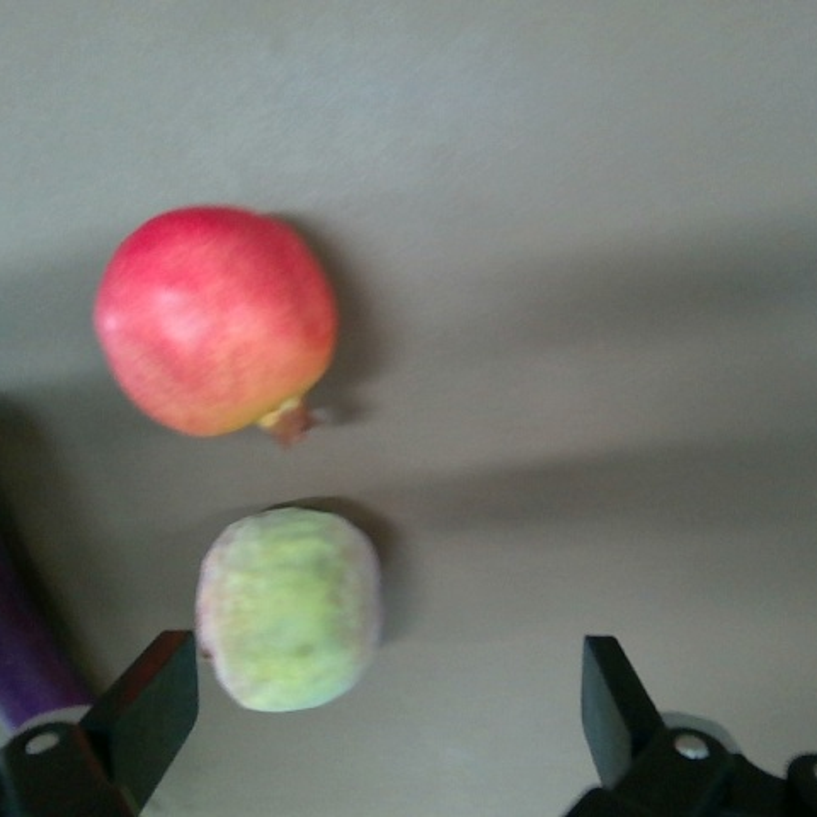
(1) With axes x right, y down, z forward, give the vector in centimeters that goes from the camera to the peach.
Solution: -5.3, 7.1, 23.7
